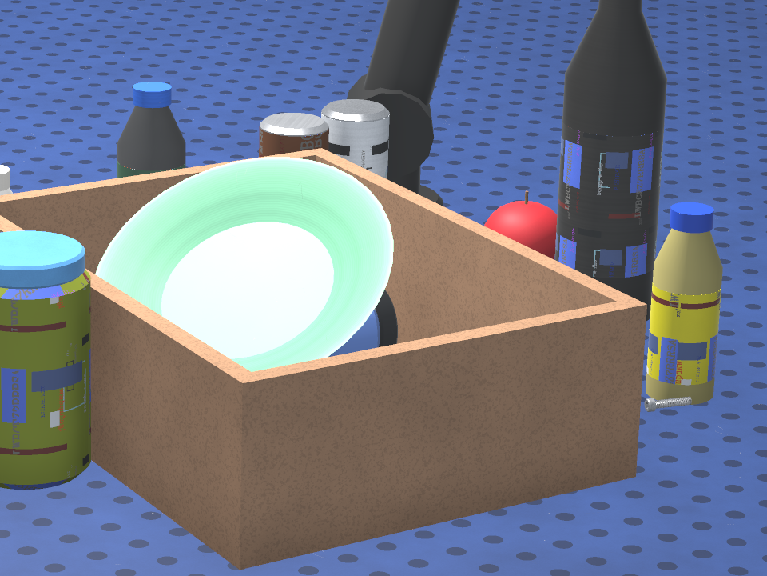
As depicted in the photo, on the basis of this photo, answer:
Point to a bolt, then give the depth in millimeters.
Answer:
[665,403], 1960 millimeters

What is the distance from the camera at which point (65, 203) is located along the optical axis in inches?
78.78

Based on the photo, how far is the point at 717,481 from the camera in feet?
6.054

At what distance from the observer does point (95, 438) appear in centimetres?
183.5

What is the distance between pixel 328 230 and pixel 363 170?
13.5cm

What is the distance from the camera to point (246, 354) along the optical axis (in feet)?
6.213

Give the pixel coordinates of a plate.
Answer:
(259, 258)

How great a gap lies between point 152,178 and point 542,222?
0.327m

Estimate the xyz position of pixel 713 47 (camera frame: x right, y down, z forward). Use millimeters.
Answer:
(346, -252, 2956)

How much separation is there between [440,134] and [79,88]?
1.211ft

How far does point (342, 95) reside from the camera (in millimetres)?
2728

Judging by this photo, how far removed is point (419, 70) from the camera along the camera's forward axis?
2245 mm

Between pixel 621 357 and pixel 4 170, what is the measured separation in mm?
525

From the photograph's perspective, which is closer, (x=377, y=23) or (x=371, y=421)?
(x=371, y=421)

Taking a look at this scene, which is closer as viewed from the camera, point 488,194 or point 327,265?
point 327,265

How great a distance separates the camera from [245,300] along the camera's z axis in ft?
6.320

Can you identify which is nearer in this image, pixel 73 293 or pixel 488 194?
pixel 73 293

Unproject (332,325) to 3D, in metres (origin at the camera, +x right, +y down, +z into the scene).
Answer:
(-0.034, 0.025, 1.882)

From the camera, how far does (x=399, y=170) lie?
2257 mm
